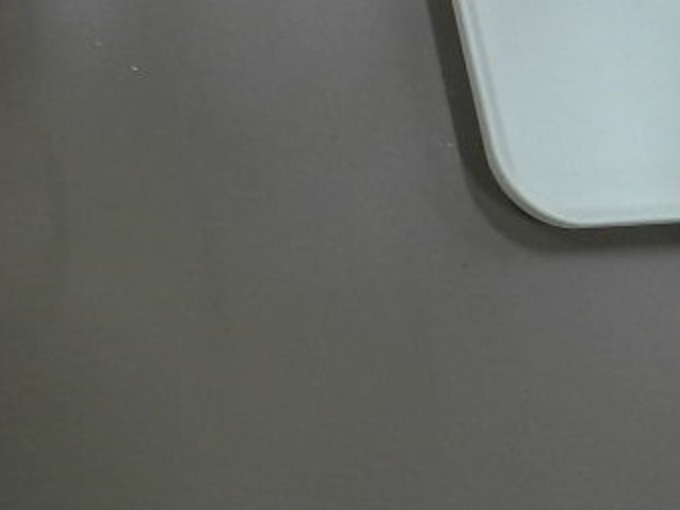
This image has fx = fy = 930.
Let me know the depth of the spot at (199, 147).
A. 0.36 metres
B. 0.78 metres
C. 0.24 metres
D. 0.53 metres
A.
how far the spot at (199, 147) from the spot at (549, 413)
A. 0.17 metres
B. 0.65 metres
C. 0.33 metres
D. 1.27 metres
A.
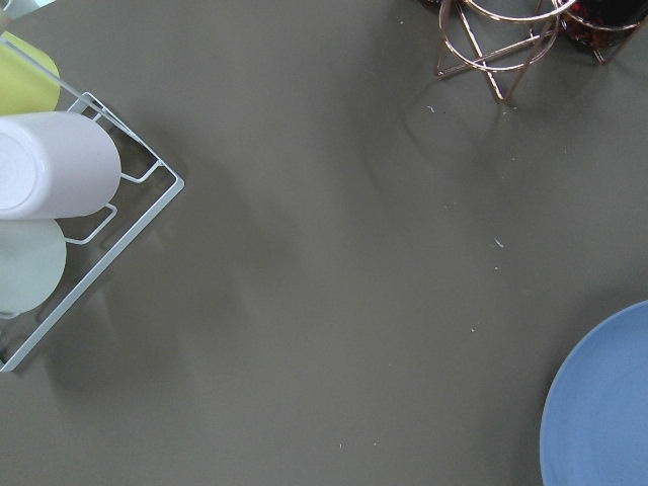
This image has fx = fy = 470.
Let me know the depth of the spot at (610, 272).
A. 0.19 metres
B. 0.71 metres
C. 0.10 metres
D. 0.37 metres
D.
how far the spot at (6, 259) from the spot at (152, 315)
A. 0.13 metres
B. 0.45 metres
C. 0.82 metres
D. 0.24 metres
A.
